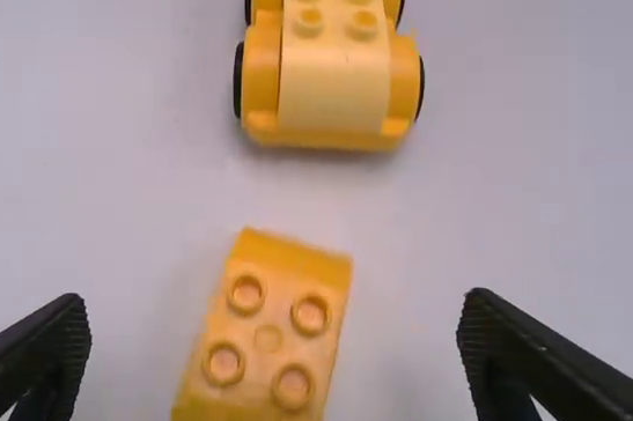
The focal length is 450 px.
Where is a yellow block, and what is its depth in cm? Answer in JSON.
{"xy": [260, 362], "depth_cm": 10.1}
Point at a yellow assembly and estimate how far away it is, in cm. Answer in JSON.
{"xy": [328, 78], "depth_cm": 13.4}
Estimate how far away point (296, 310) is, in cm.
10.6
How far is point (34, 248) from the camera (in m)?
0.137
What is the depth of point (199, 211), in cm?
14.6
